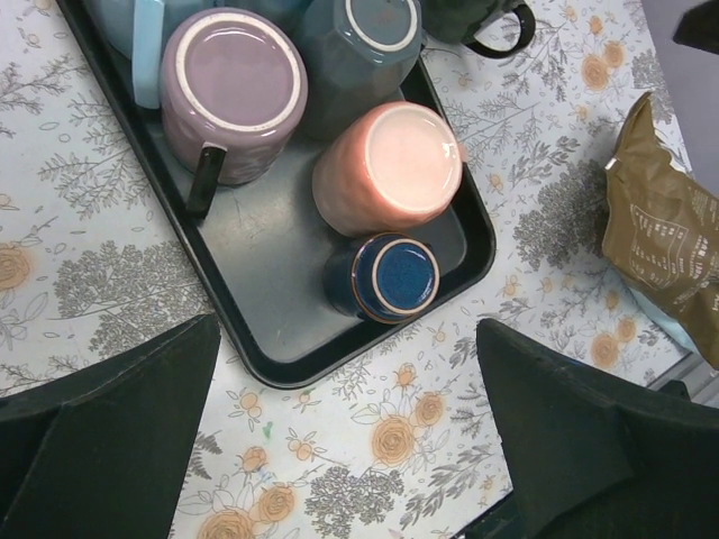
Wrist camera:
If the image were spun a whole turn in its own plane, would the purple mug near column 233, row 72 lie to the right or left of the small dark blue mug near column 380, row 280?
left
From the camera's view, which side of the purple mug near column 233, row 72, left or right, is farther from the gripper?
left
